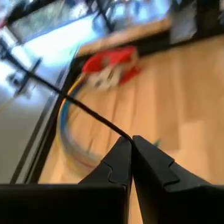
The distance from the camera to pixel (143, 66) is 1.6 ft.
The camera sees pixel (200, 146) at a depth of 1.0 ft.
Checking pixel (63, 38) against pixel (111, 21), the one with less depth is pixel (111, 21).
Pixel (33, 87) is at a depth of 8.3 ft.
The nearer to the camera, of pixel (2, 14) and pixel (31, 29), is pixel (2, 14).
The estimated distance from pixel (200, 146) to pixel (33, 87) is 8.3 ft.
